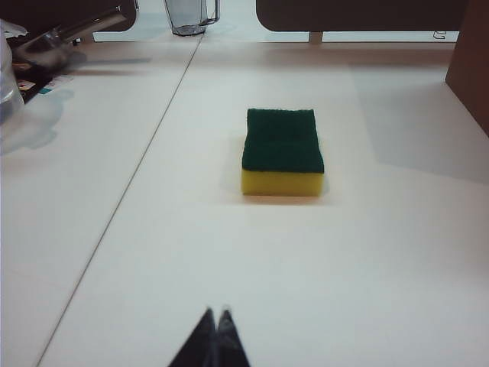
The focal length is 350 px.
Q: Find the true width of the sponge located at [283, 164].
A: Roughly 67 millimeters.
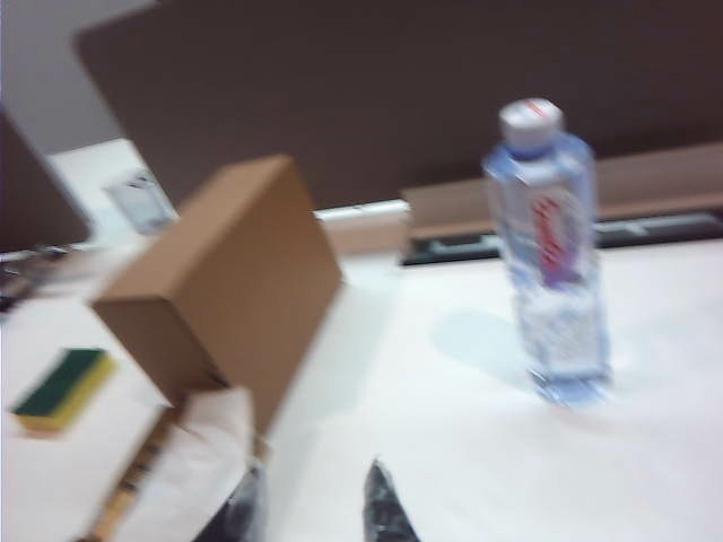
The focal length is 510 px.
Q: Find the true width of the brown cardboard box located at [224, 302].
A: Roughly 238 millimeters.
